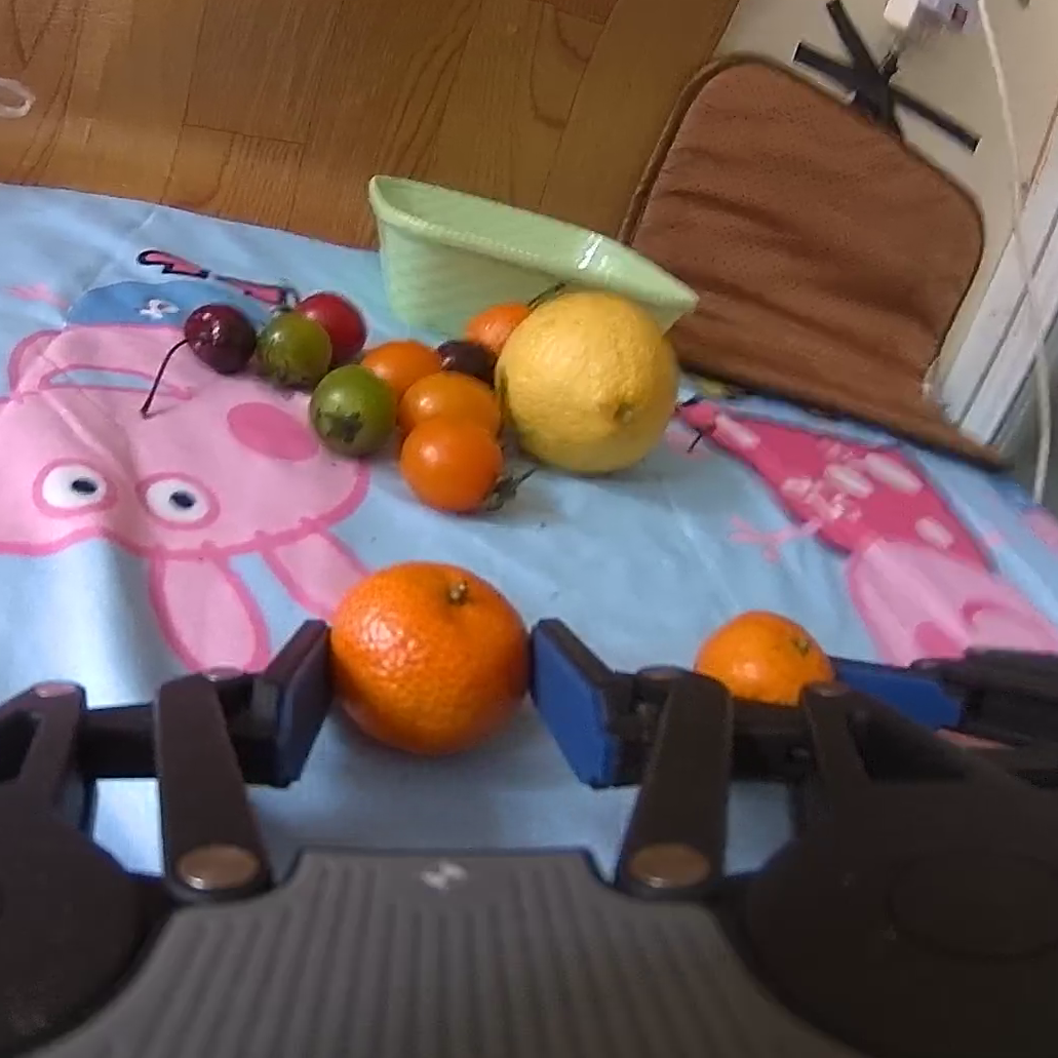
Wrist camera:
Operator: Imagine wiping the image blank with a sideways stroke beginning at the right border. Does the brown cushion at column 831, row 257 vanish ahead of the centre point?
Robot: Yes.
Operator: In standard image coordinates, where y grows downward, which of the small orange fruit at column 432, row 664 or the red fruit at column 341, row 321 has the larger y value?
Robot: The small orange fruit.
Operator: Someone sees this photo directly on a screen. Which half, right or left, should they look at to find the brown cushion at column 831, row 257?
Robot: Right.
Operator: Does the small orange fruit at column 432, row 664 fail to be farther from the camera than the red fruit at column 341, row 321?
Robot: Yes.
